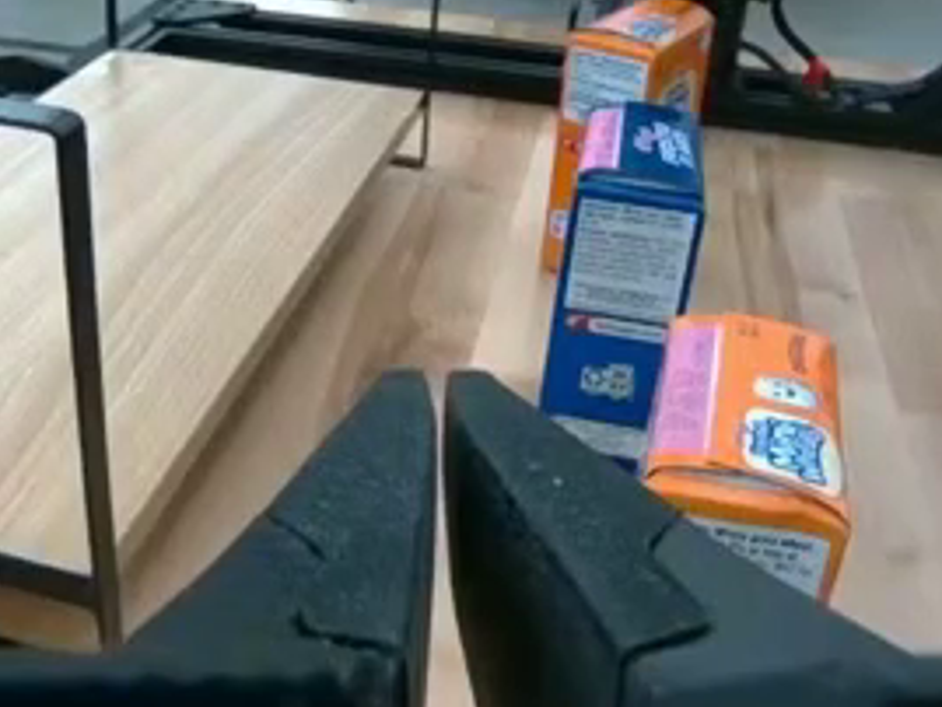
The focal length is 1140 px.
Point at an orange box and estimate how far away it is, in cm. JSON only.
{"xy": [740, 439], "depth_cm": 24.2}
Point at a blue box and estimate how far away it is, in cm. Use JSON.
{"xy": [642, 197], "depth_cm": 36.6}
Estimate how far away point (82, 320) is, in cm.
26.7
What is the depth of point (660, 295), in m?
0.377
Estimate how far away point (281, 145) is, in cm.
57.3
